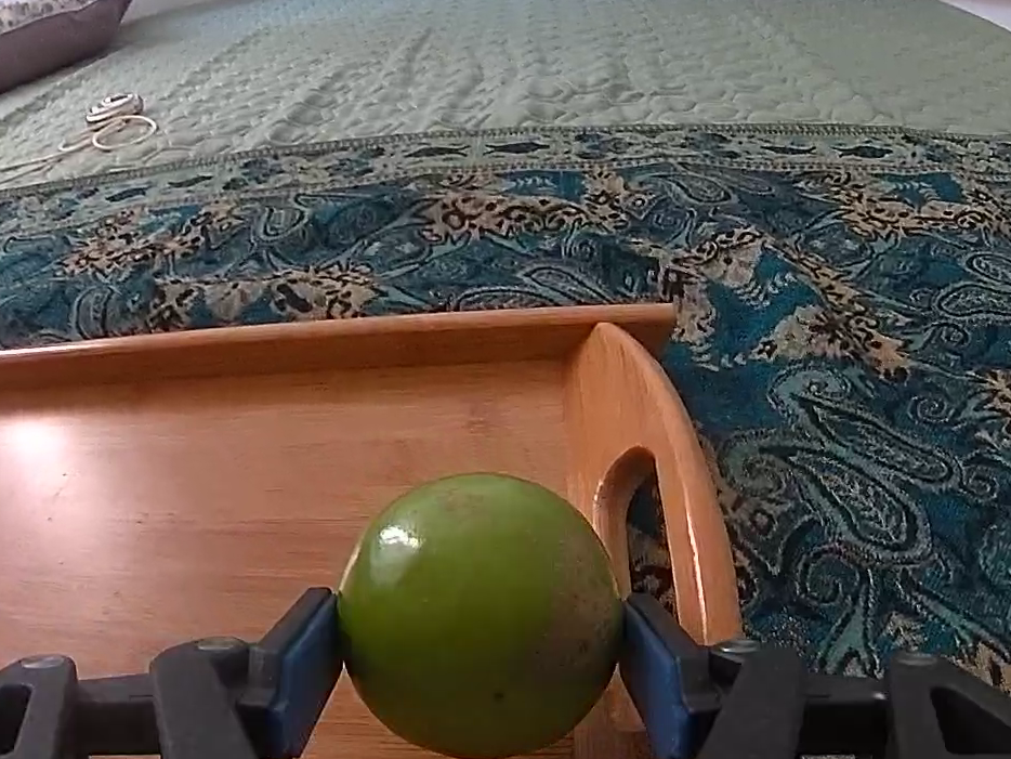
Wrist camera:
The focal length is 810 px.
Measured across, the large green round fruit comes to 5 cm.
